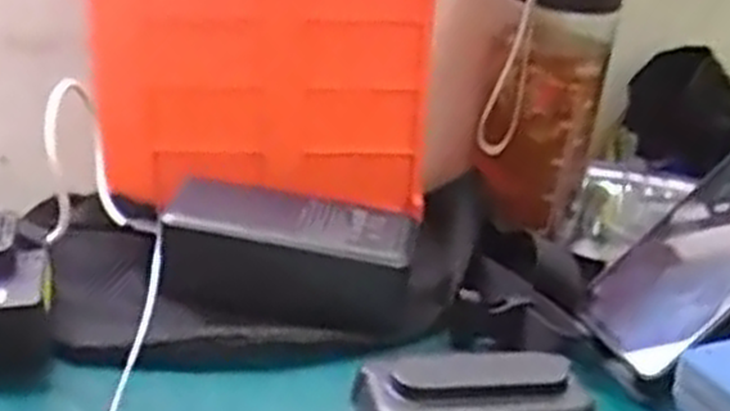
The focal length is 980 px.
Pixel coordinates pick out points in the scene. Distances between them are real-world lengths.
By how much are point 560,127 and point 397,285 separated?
15.3cm

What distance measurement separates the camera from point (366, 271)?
503mm

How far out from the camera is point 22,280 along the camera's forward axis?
0.455 meters

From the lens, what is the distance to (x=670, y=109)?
0.614 metres

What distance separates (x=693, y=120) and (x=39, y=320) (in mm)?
406

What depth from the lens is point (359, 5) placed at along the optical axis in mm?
539

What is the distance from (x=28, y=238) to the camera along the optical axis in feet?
1.571

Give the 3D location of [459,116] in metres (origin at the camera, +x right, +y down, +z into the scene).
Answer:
(0.060, -0.057, 0.622)

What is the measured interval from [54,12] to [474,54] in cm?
25.0

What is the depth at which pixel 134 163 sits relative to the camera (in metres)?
0.587

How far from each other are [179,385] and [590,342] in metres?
0.215

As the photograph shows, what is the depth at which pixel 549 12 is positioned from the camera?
1.785 ft

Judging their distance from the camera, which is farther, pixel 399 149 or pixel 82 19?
pixel 399 149

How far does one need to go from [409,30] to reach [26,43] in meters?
0.217

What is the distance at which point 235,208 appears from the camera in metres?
0.516

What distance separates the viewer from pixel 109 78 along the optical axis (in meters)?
0.563

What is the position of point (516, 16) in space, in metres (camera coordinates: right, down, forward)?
(0.086, -0.109, 0.559)

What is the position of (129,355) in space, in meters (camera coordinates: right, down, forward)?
(-0.112, 0.071, 0.464)

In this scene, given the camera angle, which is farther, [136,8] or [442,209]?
[442,209]

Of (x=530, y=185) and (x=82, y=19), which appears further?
(x=530, y=185)

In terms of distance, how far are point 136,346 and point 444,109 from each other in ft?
0.865
